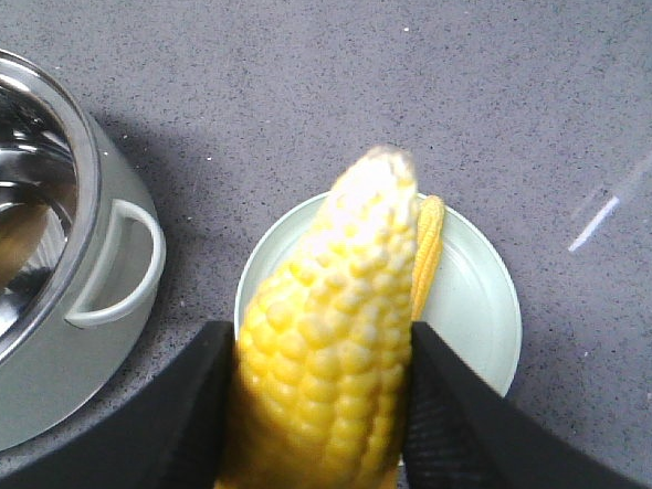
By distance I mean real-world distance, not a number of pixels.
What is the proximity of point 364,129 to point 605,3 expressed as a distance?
0.263 metres

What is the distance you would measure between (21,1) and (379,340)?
1.977ft

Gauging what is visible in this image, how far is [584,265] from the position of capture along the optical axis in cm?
40.6

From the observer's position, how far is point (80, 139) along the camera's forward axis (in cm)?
31.5

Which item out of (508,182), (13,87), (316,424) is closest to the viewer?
(316,424)

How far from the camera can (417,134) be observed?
1.501 feet

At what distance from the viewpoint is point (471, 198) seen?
0.431m

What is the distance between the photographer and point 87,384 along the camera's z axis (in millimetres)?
357

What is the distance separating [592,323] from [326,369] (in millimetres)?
346

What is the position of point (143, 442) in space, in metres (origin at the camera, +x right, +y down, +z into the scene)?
(-0.024, 0.026, 0.073)

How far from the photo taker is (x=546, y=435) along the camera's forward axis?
7.9 centimetres

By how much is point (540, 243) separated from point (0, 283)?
39.9cm

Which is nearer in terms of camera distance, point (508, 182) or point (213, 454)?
point (213, 454)

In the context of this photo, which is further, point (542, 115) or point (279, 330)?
point (542, 115)

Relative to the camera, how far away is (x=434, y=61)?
0.489 meters

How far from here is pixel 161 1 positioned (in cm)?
53.3

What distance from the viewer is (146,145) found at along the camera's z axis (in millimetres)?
464

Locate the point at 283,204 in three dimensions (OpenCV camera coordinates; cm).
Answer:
(-3.4, -3.2, 43.3)

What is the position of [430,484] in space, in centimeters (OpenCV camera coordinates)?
(1.8, 4.1, 9.6)

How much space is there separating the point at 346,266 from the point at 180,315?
322 millimetres

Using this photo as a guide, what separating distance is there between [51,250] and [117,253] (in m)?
0.122

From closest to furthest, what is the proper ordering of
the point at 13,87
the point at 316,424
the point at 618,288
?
the point at 316,424, the point at 13,87, the point at 618,288

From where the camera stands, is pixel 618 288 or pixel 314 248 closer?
pixel 314 248
